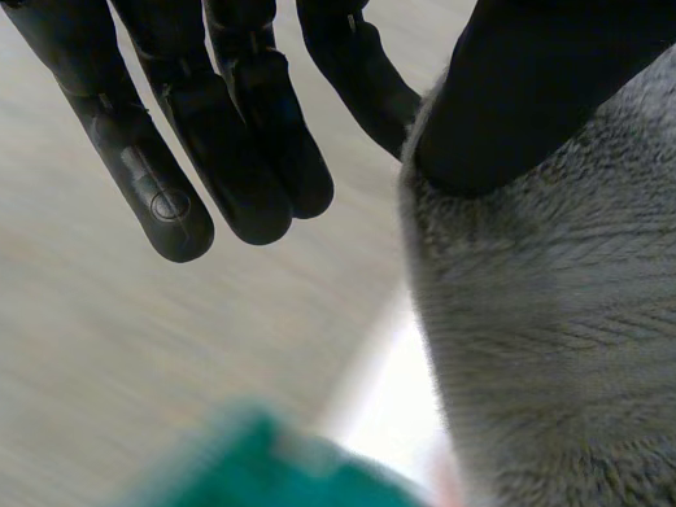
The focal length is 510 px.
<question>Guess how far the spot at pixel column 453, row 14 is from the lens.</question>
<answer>630 mm</answer>
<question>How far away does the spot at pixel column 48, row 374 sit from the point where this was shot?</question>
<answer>505 mm</answer>
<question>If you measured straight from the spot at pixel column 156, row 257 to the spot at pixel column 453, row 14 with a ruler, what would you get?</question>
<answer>458 mm</answer>
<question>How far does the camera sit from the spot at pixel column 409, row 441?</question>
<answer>499 mm</answer>
